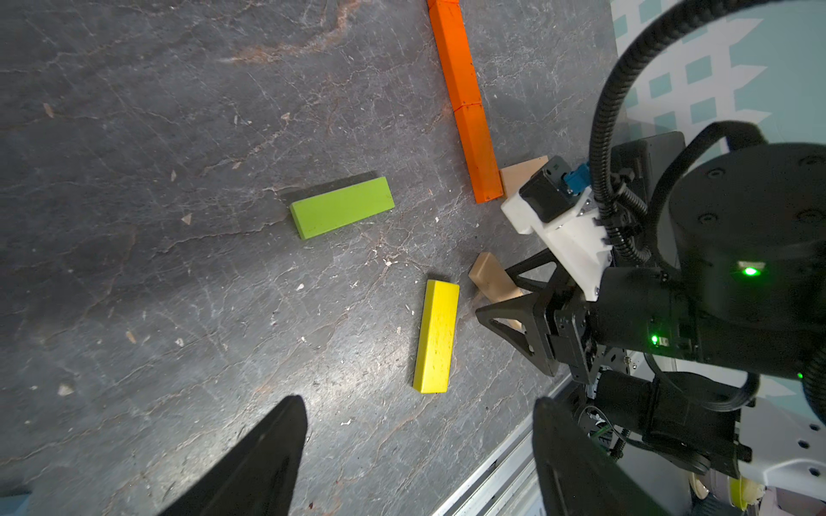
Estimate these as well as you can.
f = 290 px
**Question:** how do i move the hand so it points straight at the green block seen at (337, 208), left/right and up/down
Measure in centimeters. Return JSON. Positive means left and up.
**Answer:** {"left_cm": 5.7, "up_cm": 1.9}

**Question:** Sideways, where's the yellow block seen at (437, 332) compared to the fingertips in centimeters? Return JSON. Positive means left.
**Answer:** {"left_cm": -1.9}

**Question:** How far does the hand have to reach forward to get level with the green block seen at (337, 208) in centimeters? Return JSON.
**Answer:** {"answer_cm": 13.6}

